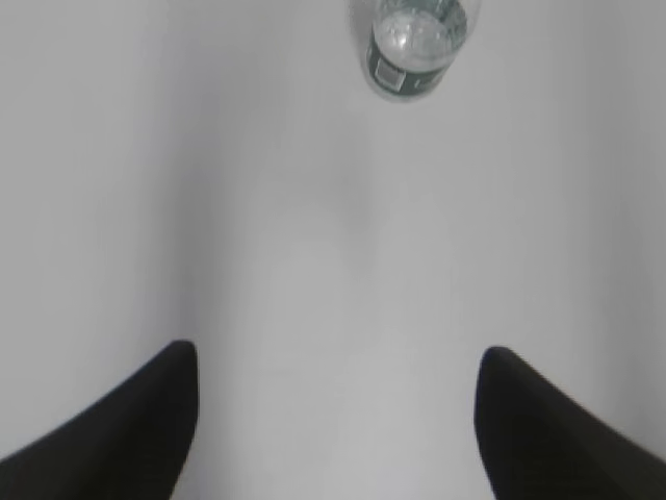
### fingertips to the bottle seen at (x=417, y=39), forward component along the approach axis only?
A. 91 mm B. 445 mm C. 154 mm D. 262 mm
D. 262 mm

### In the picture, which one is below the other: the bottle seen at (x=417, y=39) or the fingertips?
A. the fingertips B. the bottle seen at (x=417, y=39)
A. the fingertips

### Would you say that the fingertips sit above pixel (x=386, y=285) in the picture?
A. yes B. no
B. no

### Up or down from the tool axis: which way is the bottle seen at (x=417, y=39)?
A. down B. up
B. up

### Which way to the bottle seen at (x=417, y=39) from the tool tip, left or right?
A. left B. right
B. right

